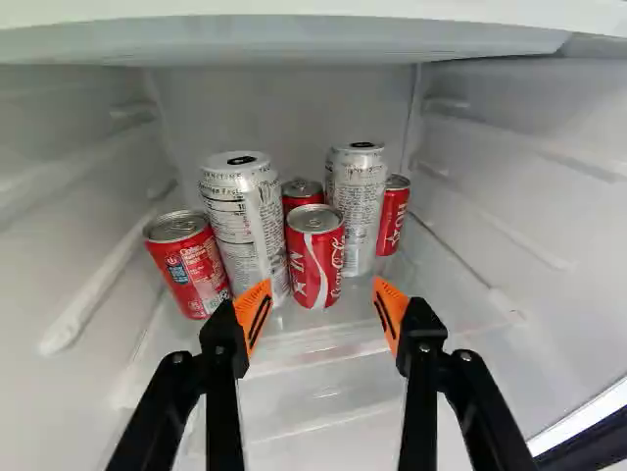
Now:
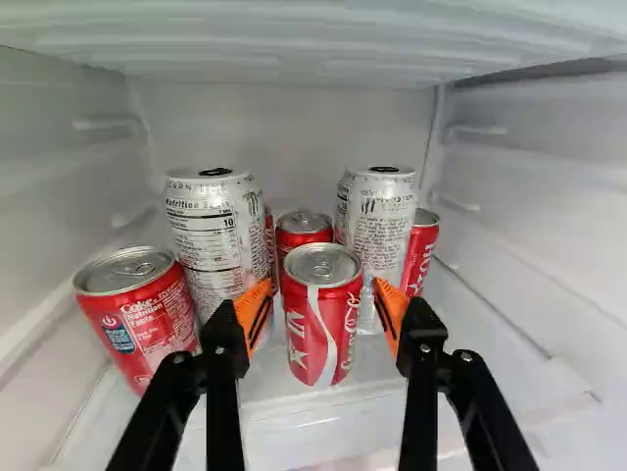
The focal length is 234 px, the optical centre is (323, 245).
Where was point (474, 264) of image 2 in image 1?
[443, 220]
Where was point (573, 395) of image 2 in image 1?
[504, 313]
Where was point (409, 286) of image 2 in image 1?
[387, 239]
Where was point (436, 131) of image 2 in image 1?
[415, 103]
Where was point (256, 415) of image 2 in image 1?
[272, 327]
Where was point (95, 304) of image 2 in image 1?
[160, 248]
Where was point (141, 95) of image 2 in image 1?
[154, 81]
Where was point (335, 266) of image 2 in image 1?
[324, 219]
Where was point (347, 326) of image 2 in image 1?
[334, 263]
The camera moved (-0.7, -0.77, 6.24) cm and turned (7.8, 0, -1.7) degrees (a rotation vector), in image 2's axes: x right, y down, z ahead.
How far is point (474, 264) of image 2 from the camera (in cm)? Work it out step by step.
In image 1: (443, 220)
Lens distortion: small
Corrected for the turn = (443, 220) rotated by (-7.8, 0, 1.7) degrees = (443, 255)
Disparity in x = 443 - 474 = -31 px
Pixels from centre = 443 - 323 = 120 px
Depth = (focal length · move right - pixels from centre · move ahead) / disparity = (234 · (-0.7) - 120 · 6.24) / (-31) = (-163.8 - 748.8) / (-31) = -912.6 / (-31) = 29.4 cm
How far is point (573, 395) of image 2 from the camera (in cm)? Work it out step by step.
In image 1: (504, 313)
Lens distortion: too large to triangulate
Depth ≈ 18.4 cm
